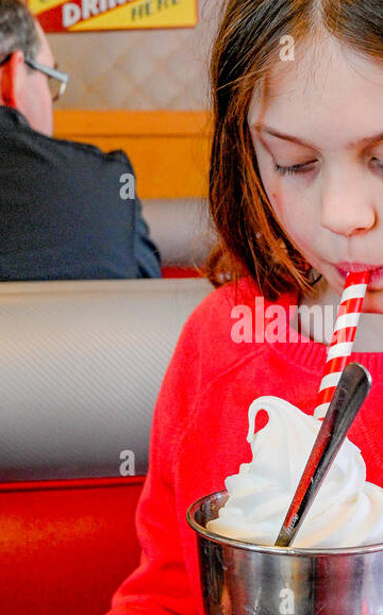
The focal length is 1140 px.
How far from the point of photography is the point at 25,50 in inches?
107

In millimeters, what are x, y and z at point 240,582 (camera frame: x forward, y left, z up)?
(627, -27, -152)

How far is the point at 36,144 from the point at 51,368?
0.88 metres

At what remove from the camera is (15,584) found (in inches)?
49.9

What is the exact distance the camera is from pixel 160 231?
3.91m

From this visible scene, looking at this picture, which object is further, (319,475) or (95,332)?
(95,332)

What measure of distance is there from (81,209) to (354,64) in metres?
1.47

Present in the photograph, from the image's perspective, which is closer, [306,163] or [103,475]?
[306,163]

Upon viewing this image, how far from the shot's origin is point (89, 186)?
229 cm

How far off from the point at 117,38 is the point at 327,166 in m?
3.43

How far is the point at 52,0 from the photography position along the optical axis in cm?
410

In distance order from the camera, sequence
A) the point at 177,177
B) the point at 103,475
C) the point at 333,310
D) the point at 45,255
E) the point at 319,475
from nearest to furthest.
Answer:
the point at 319,475 < the point at 333,310 < the point at 103,475 < the point at 45,255 < the point at 177,177

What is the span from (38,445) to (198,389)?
37 centimetres

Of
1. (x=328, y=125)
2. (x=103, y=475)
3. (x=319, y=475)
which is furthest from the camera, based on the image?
(x=103, y=475)

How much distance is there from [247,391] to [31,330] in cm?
46

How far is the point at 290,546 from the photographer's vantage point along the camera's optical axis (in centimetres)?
63

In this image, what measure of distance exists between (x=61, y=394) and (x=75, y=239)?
2.59 ft

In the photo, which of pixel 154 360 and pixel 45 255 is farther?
pixel 45 255

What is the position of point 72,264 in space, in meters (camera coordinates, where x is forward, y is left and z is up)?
(2.21, 0.22, 0.08)

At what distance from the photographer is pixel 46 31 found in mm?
4101

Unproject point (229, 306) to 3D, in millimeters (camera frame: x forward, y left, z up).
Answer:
(1202, -40, 0)

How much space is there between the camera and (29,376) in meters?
1.48

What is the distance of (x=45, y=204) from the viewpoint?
220 cm
